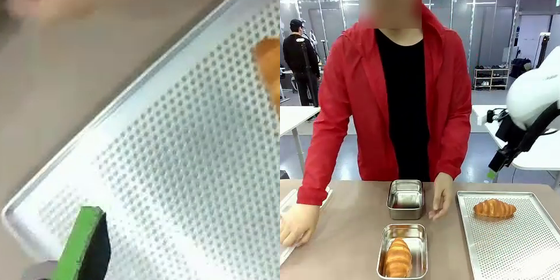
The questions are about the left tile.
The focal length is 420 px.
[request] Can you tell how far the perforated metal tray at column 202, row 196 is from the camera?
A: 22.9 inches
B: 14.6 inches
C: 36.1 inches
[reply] B
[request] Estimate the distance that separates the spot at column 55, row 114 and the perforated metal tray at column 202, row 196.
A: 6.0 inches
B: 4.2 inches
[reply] A
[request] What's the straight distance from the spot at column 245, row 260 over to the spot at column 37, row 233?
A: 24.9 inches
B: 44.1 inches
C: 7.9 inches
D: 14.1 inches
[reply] C
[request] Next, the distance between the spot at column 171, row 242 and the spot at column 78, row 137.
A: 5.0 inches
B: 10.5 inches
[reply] A
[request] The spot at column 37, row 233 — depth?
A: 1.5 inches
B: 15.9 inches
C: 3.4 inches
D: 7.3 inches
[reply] B
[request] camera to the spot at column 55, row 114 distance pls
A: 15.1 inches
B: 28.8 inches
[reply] A
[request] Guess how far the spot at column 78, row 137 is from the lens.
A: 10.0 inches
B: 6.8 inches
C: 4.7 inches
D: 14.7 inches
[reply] D
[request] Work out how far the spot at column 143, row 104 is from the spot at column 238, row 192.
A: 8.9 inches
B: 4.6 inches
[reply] B
